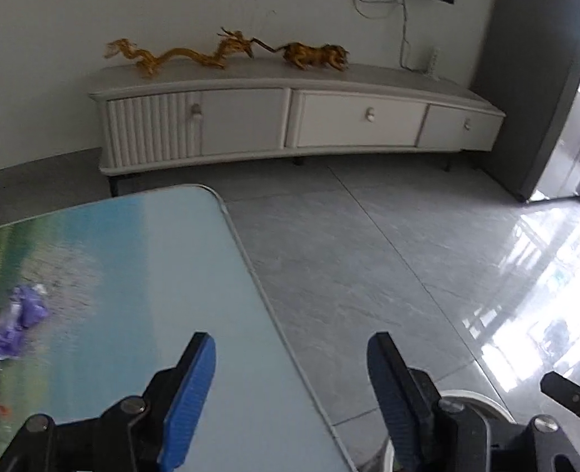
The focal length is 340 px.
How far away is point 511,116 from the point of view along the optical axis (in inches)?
56.70

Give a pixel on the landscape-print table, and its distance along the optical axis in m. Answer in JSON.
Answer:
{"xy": [197, 264], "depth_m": 0.300}

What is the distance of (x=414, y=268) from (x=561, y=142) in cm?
113.6

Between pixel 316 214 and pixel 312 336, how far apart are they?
48.7 cm

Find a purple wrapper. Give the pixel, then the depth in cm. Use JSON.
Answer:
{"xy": [26, 320], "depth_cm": 20.8}

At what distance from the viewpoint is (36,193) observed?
42.14 inches

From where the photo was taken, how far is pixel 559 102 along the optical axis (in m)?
1.152

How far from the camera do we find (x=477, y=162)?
67.51 inches

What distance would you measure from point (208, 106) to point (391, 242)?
2.409 ft

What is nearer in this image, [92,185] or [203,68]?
[203,68]

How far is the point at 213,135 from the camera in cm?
106.2

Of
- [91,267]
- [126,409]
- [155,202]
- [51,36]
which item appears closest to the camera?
[126,409]

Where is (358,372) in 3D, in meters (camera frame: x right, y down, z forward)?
(0.160, 0.315, 0.734)

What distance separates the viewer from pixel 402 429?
75 millimetres

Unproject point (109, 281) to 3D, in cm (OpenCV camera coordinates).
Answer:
(-16.0, 3.9, 27.1)

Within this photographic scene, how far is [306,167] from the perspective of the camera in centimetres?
139.5

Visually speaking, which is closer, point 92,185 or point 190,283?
point 190,283

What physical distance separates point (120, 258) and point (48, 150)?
1207 millimetres

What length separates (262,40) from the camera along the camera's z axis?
1156 millimetres

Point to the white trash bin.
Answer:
(477,399)

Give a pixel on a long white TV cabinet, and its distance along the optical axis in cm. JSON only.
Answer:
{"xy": [297, 125], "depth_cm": 115.4}
